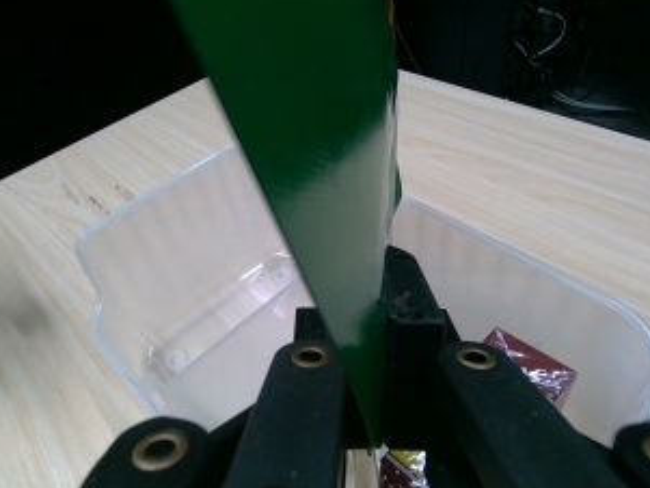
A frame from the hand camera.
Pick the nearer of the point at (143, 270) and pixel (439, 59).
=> point at (143, 270)
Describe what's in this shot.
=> A black gripper holds a glossy green item over a translucent plastic bin on a light wood table, with a shiny dark red packet in the bin.
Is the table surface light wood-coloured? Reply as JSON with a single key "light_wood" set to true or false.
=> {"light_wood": true}
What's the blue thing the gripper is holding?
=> The thing in the gripper is green, not blue, and looks like a flat-sided box or packet.
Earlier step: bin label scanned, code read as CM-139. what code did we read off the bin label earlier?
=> CM-139
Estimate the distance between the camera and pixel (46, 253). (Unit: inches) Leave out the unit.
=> 14.7
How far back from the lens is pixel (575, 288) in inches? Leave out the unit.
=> 6.9
